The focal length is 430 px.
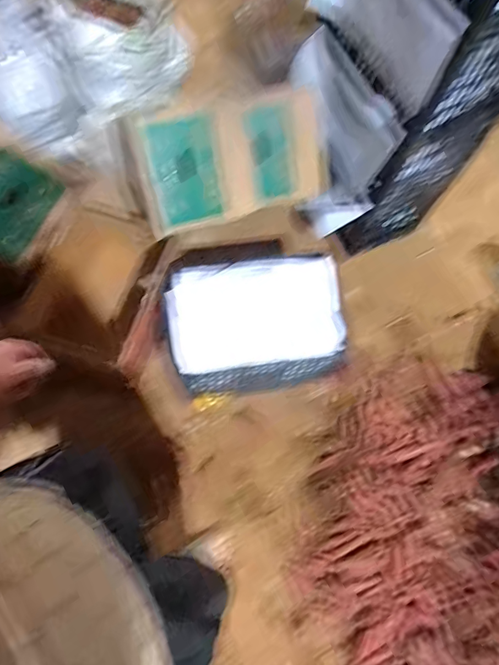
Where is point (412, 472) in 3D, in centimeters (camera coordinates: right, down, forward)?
(47.4, 40.7, 125.3)

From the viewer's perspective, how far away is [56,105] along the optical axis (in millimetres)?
1291

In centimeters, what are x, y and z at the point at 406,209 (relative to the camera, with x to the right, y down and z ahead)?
(52.0, -40.9, 141.2)

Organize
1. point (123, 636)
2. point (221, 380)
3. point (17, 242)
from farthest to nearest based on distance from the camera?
point (221, 380) → point (17, 242) → point (123, 636)

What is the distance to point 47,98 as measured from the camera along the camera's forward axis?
1261 millimetres

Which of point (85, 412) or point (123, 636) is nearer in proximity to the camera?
point (123, 636)

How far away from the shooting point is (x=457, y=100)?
39.31 inches

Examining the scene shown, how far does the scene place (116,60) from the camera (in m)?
1.315

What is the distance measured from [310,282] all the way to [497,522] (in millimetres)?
825

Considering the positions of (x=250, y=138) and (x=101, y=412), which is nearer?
(x=250, y=138)

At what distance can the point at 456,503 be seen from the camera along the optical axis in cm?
123.6

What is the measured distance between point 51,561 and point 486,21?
106.0 centimetres

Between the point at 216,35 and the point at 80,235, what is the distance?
3.890 feet

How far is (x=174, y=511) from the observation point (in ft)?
4.043

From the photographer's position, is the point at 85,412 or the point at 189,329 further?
the point at 85,412

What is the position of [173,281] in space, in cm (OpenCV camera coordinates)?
(-20.6, -13.8, 117.3)

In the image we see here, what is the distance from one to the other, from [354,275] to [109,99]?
1015 millimetres

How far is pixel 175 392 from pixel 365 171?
872 millimetres

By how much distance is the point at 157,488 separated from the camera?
125.9 centimetres

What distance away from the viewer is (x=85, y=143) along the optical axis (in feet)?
4.684

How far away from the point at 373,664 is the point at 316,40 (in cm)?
167.7

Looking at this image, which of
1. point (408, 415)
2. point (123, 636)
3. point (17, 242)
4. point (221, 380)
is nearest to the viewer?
point (123, 636)

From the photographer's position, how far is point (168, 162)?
1.058m
